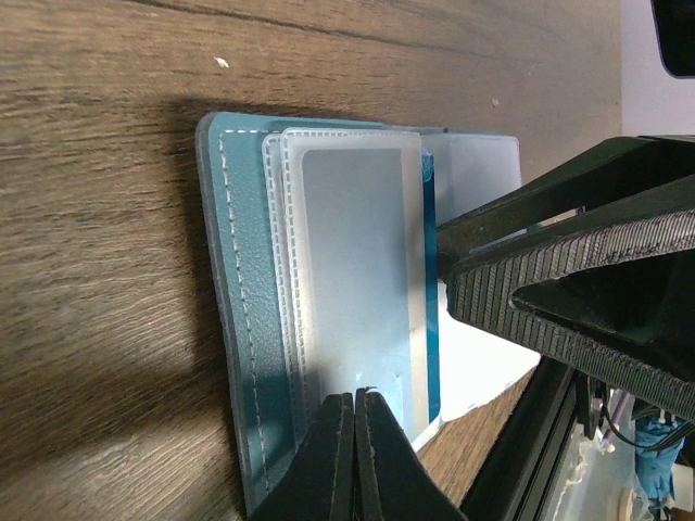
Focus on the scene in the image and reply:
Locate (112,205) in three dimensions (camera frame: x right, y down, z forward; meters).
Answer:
(-0.038, -0.009, 0.068)

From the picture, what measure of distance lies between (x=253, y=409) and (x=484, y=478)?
0.171 metres

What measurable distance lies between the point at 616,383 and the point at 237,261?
9.9 cm

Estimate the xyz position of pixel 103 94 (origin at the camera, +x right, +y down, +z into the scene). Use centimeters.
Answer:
(-3.9, -2.7, 6.6)

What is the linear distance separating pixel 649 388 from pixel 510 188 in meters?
0.090

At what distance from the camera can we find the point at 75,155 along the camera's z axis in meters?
0.063

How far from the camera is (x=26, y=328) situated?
0.059 m

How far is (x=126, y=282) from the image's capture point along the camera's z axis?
0.070 meters

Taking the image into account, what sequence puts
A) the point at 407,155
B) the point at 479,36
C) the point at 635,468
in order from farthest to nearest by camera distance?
the point at 635,468
the point at 479,36
the point at 407,155

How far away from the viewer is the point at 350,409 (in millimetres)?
83

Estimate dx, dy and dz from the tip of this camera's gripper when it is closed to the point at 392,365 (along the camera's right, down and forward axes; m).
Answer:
(0.010, -0.008, 0.019)

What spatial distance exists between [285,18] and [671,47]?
11.3cm

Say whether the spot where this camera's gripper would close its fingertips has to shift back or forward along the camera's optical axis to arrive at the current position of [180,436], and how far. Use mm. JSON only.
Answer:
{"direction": "back", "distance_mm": 17}

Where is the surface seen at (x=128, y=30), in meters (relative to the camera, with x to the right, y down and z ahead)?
(-0.037, -0.038, 0.069)

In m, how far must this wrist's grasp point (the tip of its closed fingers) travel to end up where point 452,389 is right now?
0.058

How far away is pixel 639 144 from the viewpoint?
12.9cm

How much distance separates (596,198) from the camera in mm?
132

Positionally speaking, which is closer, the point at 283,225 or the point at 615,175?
the point at 283,225

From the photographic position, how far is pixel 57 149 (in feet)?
0.202

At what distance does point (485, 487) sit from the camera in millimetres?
209

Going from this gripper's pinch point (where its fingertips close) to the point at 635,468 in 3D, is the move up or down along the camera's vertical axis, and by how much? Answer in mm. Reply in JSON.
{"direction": "down", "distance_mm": 325}

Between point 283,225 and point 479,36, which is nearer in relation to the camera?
point 283,225

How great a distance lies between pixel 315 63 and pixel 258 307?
0.062 m

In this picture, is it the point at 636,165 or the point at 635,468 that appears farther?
the point at 635,468

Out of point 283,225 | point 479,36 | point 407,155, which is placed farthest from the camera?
point 479,36

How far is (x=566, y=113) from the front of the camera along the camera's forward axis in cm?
31.2

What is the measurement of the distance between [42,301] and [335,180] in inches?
2.21
